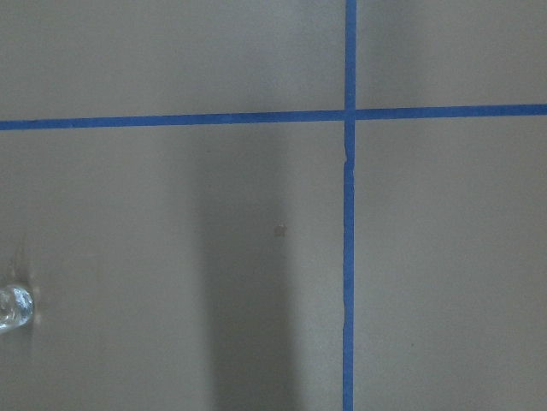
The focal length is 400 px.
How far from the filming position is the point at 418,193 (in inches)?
14.68

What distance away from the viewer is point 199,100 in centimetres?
39.8

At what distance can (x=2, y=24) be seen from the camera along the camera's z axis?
16.76 inches

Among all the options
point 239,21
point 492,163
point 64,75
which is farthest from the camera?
point 64,75

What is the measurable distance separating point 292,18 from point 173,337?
341 mm

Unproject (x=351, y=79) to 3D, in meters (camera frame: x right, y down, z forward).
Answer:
(0.074, -0.119, 0.377)

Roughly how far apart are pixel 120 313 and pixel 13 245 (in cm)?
14.3

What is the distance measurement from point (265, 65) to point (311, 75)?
0.153ft

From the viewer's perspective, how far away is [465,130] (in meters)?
0.365

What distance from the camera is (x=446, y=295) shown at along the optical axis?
14.63 inches

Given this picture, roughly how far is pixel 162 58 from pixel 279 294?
0.266m

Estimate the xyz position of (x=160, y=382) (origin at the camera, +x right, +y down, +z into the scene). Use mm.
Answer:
(-119, 186, 412)

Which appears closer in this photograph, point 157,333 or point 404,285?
point 404,285

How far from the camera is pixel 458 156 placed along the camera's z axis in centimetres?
36.7

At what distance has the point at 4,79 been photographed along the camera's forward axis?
427 mm

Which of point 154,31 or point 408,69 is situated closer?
point 408,69

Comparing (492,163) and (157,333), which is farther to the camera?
(157,333)

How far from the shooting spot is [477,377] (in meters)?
0.369

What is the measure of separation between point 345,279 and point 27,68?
401mm

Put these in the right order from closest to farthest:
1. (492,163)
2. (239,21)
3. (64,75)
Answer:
1. (492,163)
2. (239,21)
3. (64,75)

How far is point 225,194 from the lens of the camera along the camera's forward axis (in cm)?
39.7

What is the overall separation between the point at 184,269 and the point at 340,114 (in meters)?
0.220

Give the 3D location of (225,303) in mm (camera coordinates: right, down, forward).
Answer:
(-50, 101, 400)
